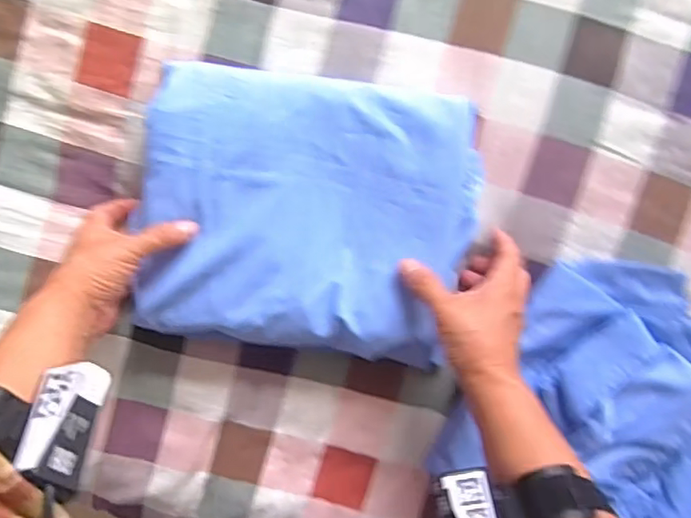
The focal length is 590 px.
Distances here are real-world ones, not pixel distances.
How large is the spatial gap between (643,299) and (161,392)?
0.424 m

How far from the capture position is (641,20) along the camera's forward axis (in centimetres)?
48.8

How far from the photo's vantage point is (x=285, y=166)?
0.468 m

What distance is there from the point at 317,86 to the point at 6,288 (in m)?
0.317

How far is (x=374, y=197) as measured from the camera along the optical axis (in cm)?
47.8

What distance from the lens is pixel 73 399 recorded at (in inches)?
12.49

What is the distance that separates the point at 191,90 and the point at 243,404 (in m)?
0.270

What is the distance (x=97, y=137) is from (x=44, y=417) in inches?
10.67

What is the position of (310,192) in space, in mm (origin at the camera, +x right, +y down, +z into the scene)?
(-28, -54, 473)

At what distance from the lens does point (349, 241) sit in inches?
18.89

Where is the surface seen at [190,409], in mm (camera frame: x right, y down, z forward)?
(-136, 133, 520)

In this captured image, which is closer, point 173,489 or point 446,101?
point 446,101

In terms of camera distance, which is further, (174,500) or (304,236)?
(174,500)

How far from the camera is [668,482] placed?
0.515m

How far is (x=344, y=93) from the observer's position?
0.481 meters

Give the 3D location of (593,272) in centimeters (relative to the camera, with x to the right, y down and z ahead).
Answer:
(21.2, 1.2, 50.5)

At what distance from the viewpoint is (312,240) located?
0.476 metres

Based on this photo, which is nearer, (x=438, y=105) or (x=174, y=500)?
(x=438, y=105)

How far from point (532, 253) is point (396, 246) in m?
0.123

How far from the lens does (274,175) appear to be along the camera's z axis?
467mm
